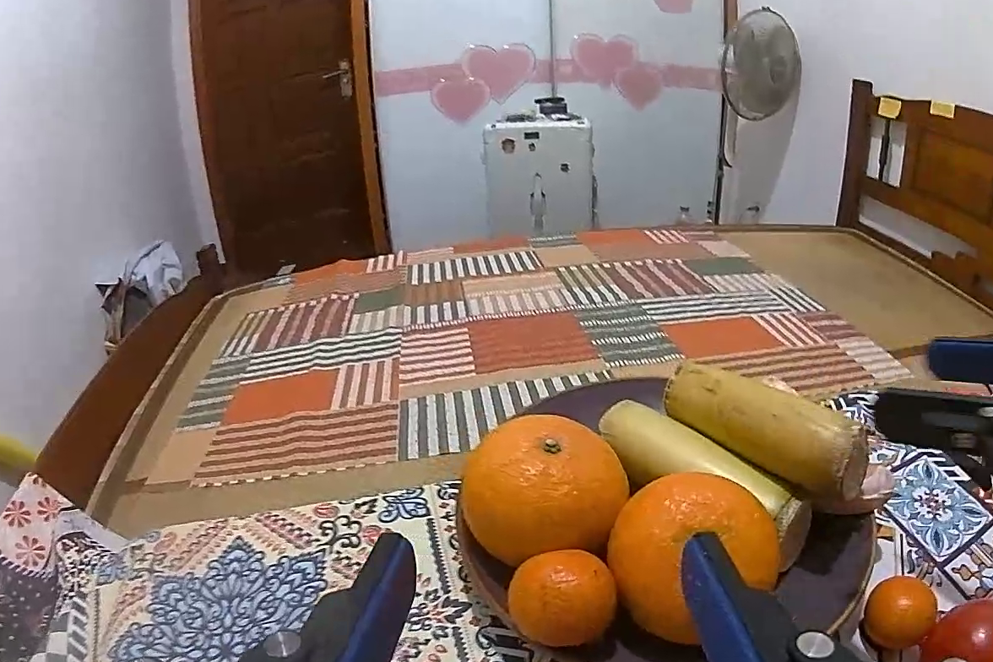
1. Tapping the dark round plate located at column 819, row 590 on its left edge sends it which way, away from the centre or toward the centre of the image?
away from the centre
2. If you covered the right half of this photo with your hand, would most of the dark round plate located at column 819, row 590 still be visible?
no
